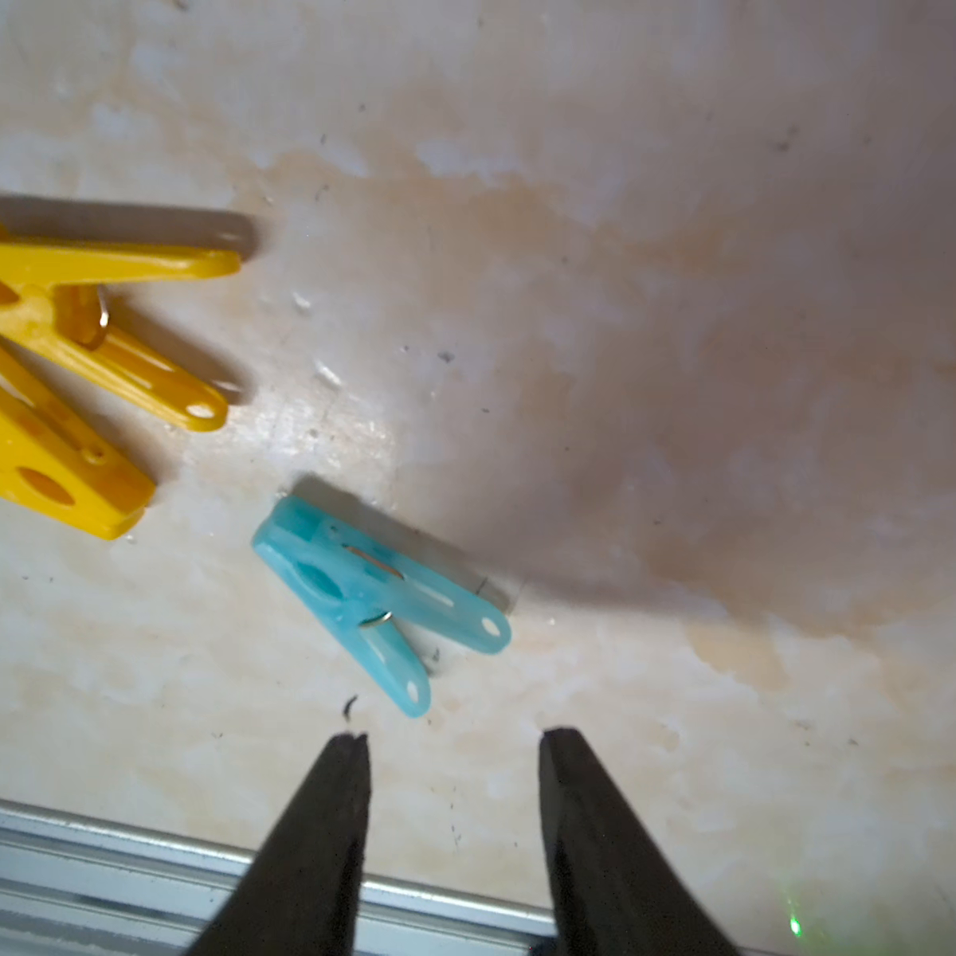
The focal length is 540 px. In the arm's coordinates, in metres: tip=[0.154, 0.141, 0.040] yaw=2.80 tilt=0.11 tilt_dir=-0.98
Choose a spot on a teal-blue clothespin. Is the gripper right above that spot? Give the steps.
Teal-blue clothespin: pixel (366, 597)
Going straight down, the gripper lands at: (460, 640)
Gap right in the picture ≈ -0.018 m
Gap up in the picture ≈ 0.019 m
Picture right, in the arm's axes = (cos(yaw), sin(yaw)) = (cos(2.80), sin(2.80)) = (-0.942, 0.335)
Picture up, in the arm's axes = (-sin(yaw), cos(yaw)) = (-0.335, -0.942)
Move = gap right × picture right + gap up × picture up = -0.018 × (-0.942, 0.335) + 0.019 × (-0.335, -0.942) = (0.011, -0.024) m
Goal = tip + move = (0.154, 0.141) + (0.011, -0.024) = (0.165, 0.117) m
Length of the move = √(0.011² + (-0.024)²) = 0.026 m
Lined up (within 0.02 m)? 0.026 ≥ 0.02, so no
